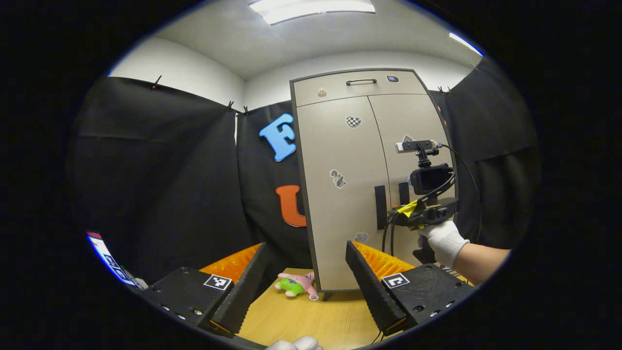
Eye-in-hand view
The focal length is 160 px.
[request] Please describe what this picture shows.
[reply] The picture is a fisheye view of a light-coloured cabinet with stickers on it, a plush toy beside its base, gripper jaws in the foreground, and a gloved hand holding a device on the right, with black curtains and large coloured letters behind.
[request] camera to the surface at (187,235) distance pls
[reply] Looks like 0.537 metres.
[request] the surface at (330,141) or the surface at (315,69) nearer to camera
[reply] It's the surface at (330,141).
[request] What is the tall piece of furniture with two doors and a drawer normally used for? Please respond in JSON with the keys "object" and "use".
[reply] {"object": "cabinet", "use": "storing items"}
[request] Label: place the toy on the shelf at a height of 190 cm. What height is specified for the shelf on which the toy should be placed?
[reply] 190 cm
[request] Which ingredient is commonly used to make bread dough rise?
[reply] Yeast
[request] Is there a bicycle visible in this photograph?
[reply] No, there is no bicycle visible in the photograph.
